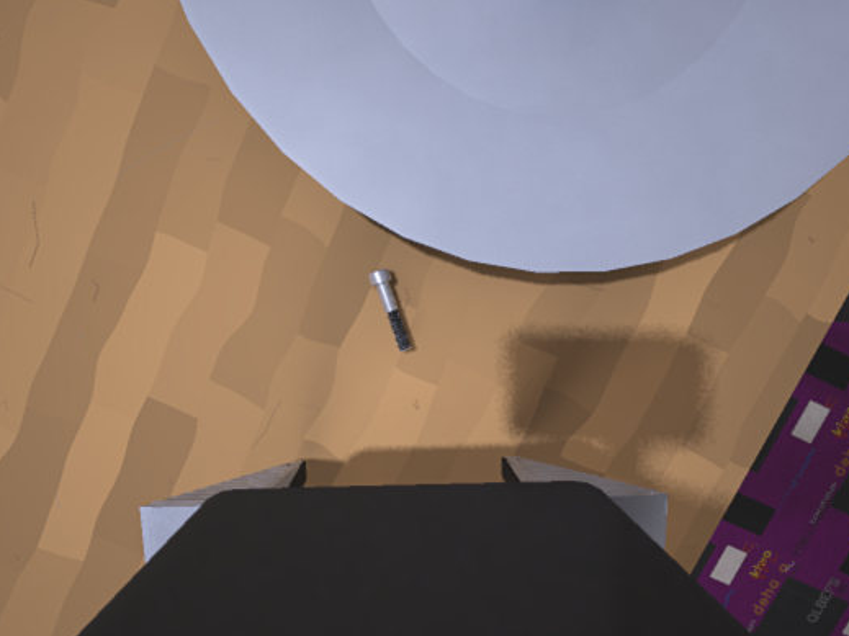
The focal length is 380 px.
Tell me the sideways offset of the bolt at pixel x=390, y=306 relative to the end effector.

Left by 0.5 cm

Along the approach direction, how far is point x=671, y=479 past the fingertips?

0.9 cm

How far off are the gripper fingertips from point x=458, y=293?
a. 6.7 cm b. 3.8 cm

a.

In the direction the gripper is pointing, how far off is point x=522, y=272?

0.7 cm

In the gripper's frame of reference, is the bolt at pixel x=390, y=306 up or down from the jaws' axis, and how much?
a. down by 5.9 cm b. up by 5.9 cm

b.

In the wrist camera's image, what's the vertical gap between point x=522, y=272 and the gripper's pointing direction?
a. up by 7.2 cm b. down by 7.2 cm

a.

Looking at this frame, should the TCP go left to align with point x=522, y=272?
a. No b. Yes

a.

